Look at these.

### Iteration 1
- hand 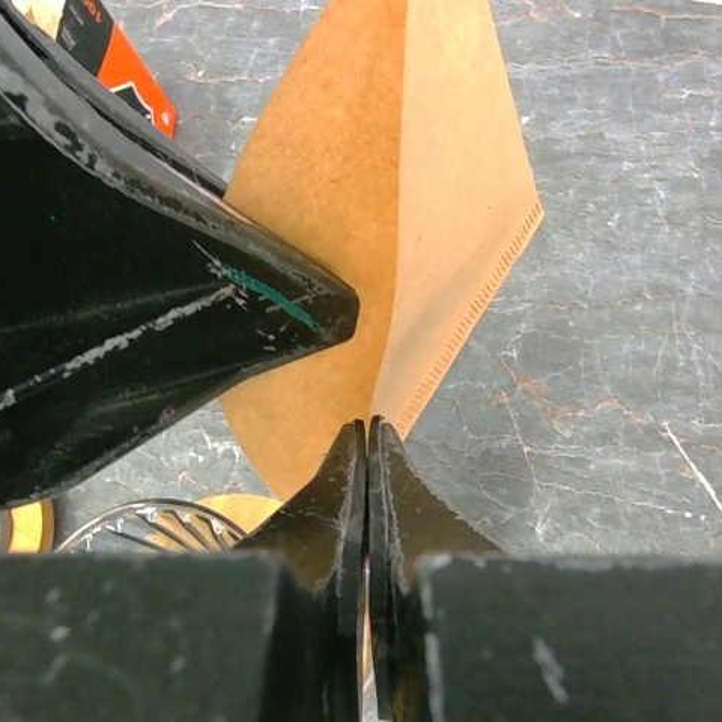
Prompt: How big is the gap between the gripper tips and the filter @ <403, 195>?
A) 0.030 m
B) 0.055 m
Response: B)


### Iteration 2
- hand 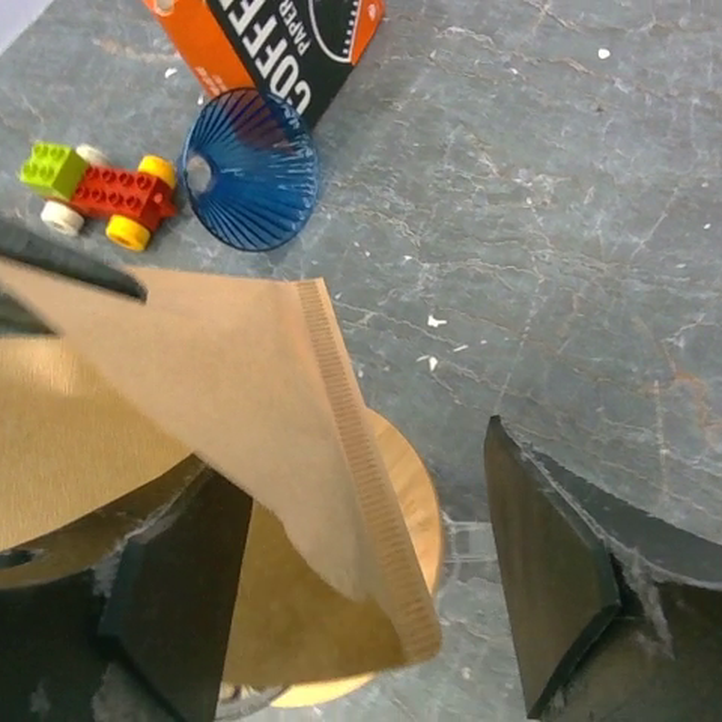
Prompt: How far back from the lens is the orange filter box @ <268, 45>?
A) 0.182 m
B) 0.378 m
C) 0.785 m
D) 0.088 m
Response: B)

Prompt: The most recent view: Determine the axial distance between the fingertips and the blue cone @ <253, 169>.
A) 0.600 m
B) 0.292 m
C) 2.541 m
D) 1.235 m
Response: B)

